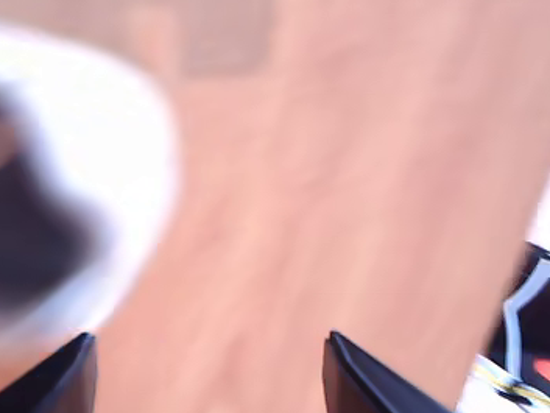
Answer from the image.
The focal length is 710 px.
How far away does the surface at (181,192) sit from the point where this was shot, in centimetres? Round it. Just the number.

24

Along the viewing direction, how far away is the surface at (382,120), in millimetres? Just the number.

247

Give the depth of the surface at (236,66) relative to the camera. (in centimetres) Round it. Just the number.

23

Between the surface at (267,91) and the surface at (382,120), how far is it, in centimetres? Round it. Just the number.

4

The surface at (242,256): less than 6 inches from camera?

No

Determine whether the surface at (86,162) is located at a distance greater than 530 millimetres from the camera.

No

